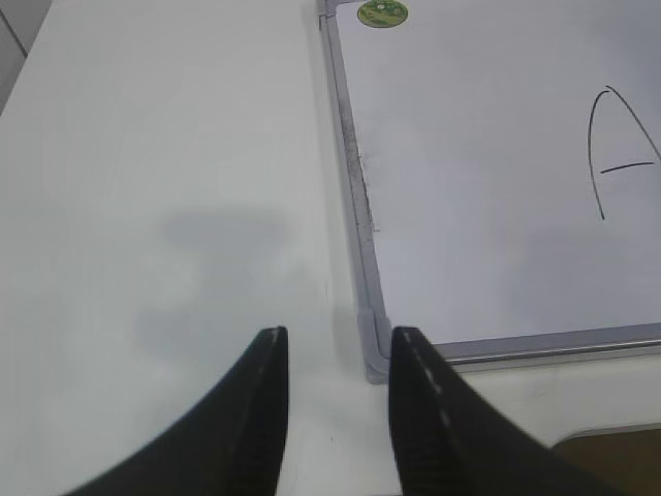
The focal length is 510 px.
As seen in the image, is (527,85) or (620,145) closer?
(620,145)

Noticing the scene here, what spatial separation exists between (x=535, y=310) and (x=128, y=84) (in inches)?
17.31

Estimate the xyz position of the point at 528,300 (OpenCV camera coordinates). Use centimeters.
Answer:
(13.7, 4.8, 35.4)

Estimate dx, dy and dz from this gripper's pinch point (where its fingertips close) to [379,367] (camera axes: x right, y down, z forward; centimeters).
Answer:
(2.9, 5.3, 21.0)

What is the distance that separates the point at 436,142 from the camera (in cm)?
44.5

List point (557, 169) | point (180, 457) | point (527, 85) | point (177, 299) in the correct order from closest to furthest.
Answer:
point (180, 457) → point (177, 299) → point (557, 169) → point (527, 85)

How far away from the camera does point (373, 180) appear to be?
42.3cm

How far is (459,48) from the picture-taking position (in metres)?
0.519

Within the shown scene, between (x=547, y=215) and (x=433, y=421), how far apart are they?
34.9 cm

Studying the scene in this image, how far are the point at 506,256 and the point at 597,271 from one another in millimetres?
62

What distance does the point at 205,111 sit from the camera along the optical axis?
496mm

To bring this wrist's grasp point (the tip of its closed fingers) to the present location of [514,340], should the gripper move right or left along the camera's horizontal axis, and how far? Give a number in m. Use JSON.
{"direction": "right", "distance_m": 0.120}

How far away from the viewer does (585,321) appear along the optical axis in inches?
13.52

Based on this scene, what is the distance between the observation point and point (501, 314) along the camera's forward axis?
0.349 metres

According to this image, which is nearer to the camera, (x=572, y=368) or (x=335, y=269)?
(x=572, y=368)

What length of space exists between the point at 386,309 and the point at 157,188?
22.6cm

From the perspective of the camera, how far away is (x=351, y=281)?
37.6cm

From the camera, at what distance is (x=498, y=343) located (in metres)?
0.339

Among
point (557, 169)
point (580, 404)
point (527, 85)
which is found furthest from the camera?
point (527, 85)

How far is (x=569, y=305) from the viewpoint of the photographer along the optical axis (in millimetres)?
350

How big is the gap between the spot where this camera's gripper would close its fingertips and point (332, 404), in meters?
0.218

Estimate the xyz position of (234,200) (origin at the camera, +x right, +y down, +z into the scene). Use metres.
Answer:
(-0.081, -0.025, 0.427)

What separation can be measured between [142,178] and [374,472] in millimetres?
306

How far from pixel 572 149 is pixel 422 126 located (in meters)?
0.126

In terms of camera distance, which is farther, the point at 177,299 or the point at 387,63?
the point at 387,63

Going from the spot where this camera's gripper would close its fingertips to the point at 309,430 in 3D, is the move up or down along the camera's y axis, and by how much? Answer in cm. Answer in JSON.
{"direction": "down", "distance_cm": 8.8}

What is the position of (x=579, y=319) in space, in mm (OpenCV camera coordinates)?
(168, 60, 344)
